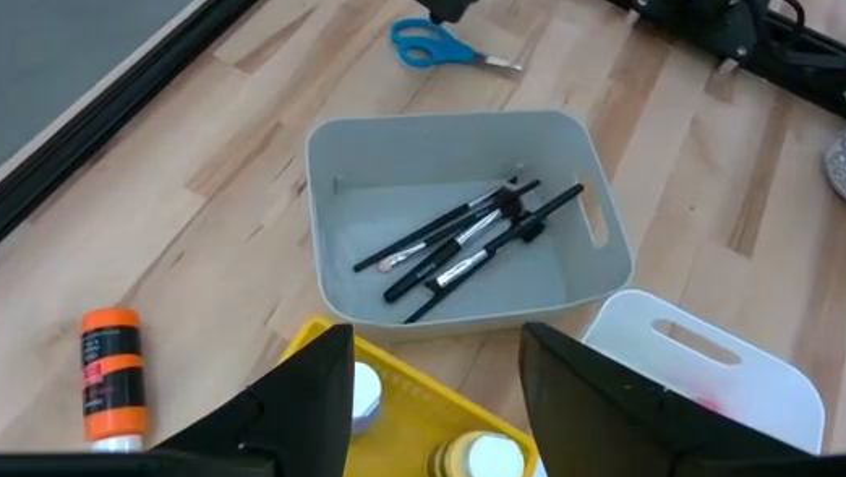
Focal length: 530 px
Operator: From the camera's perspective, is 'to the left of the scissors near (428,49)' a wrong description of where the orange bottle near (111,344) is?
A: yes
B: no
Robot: B
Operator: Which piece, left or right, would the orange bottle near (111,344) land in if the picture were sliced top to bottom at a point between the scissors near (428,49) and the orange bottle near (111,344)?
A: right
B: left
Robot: B
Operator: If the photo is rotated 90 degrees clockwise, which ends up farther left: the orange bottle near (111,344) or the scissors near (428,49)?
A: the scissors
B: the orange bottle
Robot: B
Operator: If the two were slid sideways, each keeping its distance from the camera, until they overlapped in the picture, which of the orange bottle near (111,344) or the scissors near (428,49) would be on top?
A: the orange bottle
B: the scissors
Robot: A
